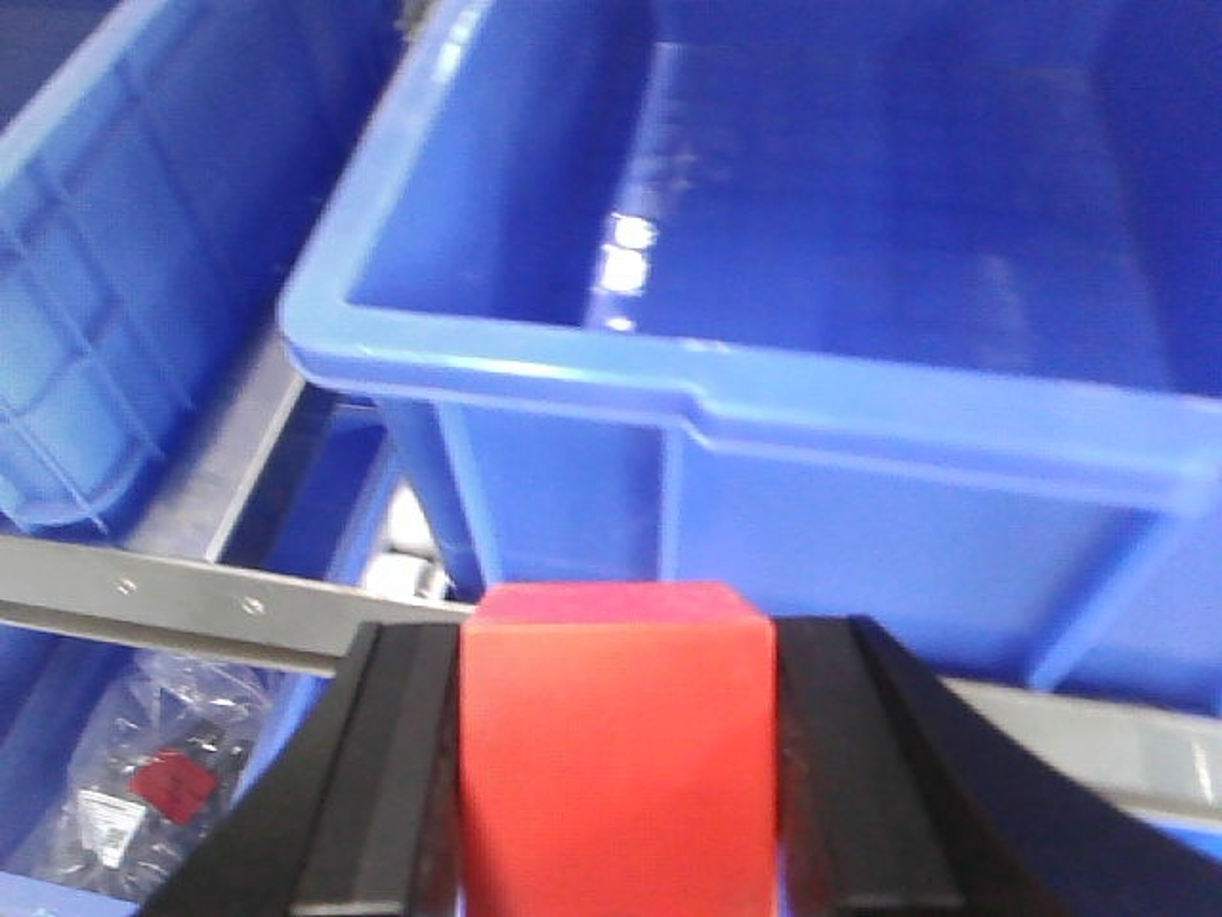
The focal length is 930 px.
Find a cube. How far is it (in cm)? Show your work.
Location: (615, 767)
Opposite edges: (459, 749), (776, 749)
Size in the image = 776 − 459 = 317 px
Physical size ≈ 3.3 cm
Distance from the camera = focal length × physical size ÷ size in the image = 930 × 3.3 ÷ 317 = 9.7 cm
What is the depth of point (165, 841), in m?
0.776
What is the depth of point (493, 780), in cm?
9.5
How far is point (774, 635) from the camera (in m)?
0.099
